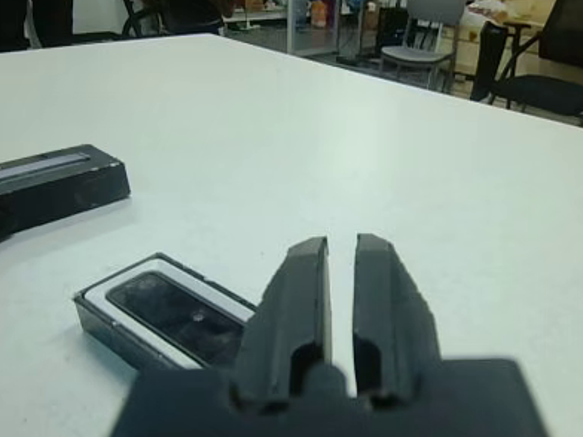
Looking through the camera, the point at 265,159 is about 41.8cm away.
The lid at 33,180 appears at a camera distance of 30.4cm.
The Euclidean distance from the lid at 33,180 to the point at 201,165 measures 13.0cm.
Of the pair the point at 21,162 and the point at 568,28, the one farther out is the point at 568,28.
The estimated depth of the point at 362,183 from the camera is 38.3cm.
